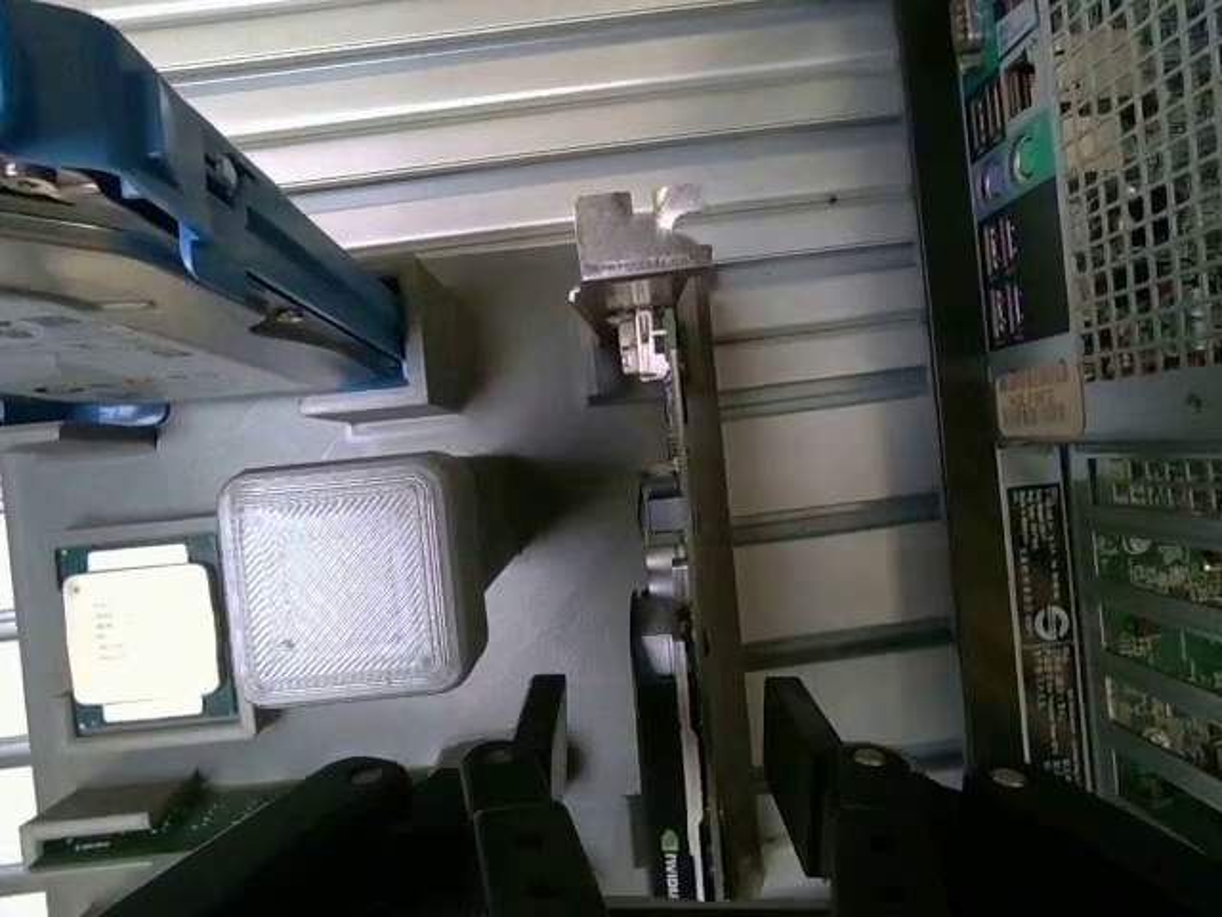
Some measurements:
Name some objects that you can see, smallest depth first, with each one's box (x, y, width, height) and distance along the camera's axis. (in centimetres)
1. clear plastic box: [218, 453, 269, 254], 8.6 cm
2. CPU processor: [55, 522, 199, 223], 21.1 cm
3. green RAM module: [31, 785, 257, 88], 21.4 cm
4. gray component tray: [0, 248, 664, 646], 22.8 cm

